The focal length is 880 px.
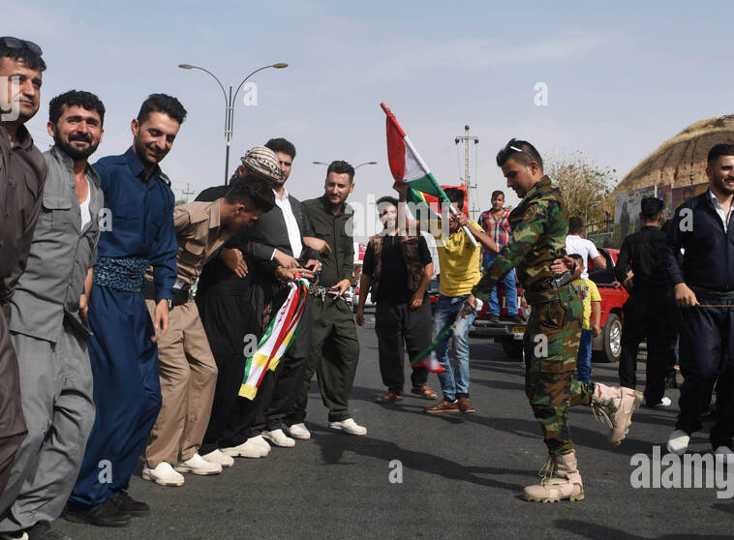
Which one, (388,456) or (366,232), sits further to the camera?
(366,232)

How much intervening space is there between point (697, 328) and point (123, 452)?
3.92 m

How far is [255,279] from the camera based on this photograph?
616 cm

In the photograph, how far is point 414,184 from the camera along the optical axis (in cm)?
681

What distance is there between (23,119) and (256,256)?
2.73m

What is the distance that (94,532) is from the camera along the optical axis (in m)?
4.10

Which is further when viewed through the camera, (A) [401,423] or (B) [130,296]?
(A) [401,423]

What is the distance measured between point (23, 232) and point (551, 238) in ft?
9.49

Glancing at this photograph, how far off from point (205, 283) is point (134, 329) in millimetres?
1330

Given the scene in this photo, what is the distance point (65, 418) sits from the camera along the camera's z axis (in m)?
3.91

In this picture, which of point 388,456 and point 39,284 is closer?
point 39,284

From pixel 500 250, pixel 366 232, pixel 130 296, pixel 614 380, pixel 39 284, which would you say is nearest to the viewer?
pixel 39 284

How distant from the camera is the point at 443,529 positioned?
422 centimetres

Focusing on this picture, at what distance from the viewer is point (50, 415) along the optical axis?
3.77 meters

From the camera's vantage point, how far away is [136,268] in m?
4.47

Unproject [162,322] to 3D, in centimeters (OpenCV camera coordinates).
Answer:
(-108, 28, 469)

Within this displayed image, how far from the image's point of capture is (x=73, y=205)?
3.88 m

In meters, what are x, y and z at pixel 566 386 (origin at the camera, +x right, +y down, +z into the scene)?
(1.15, 0.67, 5.04)

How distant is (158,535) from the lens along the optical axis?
13.3ft

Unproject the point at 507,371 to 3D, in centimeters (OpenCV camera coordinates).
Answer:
(196, 140, 1216)

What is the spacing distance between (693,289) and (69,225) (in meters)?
4.32

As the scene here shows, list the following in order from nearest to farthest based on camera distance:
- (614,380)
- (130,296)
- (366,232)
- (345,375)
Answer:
(130,296)
(345,375)
(366,232)
(614,380)

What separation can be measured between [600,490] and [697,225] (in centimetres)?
220
